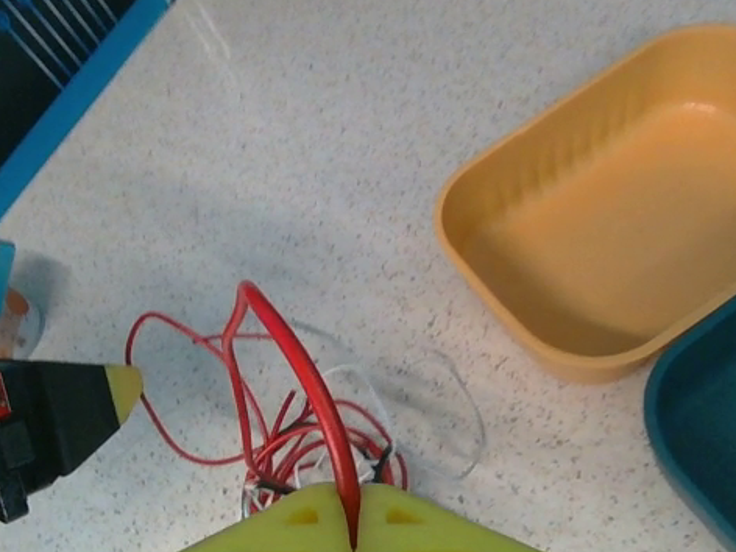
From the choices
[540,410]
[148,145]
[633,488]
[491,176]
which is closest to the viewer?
[633,488]

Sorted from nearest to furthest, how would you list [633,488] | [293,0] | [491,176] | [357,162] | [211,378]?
[633,488] < [491,176] < [211,378] < [357,162] < [293,0]

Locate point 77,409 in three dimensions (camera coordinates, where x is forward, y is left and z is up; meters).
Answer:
(0.301, 0.147, -0.067)

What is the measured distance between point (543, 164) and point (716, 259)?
125 mm

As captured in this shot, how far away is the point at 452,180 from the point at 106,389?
23.9 centimetres

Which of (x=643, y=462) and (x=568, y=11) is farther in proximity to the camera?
(x=568, y=11)

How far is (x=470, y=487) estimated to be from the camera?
36.1 cm

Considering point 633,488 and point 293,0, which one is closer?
point 633,488

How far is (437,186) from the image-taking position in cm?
47.8

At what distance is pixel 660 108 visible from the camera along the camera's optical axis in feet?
1.46

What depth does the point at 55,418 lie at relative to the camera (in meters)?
0.29

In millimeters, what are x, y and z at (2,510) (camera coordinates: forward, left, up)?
(255, 159, -102)

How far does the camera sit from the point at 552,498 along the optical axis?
347 millimetres

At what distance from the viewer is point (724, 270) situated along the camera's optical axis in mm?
383

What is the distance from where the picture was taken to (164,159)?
57.8cm

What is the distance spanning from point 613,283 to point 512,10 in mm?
288

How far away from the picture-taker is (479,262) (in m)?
0.42

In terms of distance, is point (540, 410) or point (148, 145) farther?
point (148, 145)

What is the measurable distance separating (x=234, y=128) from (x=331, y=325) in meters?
0.24

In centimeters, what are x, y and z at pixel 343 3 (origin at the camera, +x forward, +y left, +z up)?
(62.1, 2.5, 27.5)

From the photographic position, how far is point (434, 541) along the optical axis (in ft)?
0.24

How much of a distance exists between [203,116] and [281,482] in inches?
14.75

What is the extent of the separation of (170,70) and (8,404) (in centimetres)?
47.4
